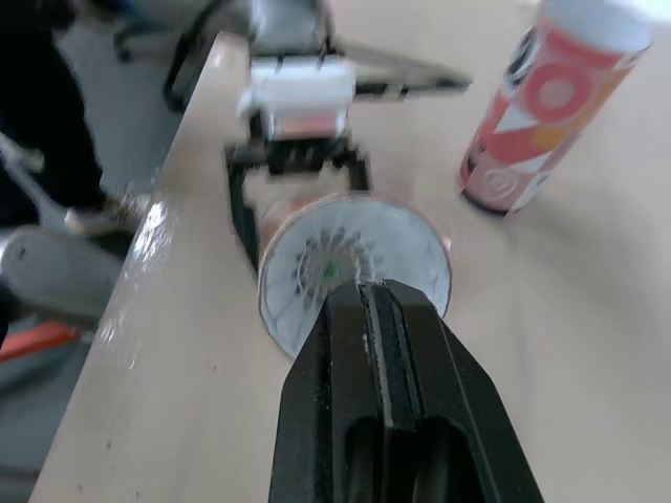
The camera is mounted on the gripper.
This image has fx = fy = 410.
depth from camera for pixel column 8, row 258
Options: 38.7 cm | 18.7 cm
38.7 cm
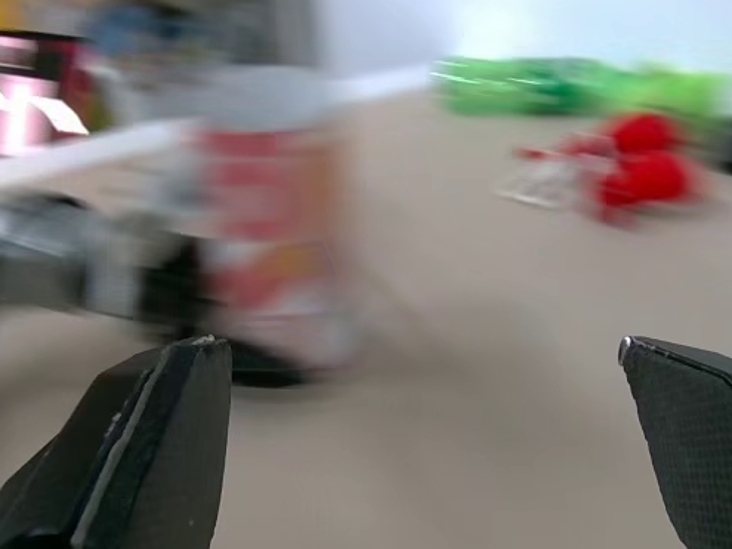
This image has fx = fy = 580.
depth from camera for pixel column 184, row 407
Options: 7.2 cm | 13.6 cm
7.2 cm
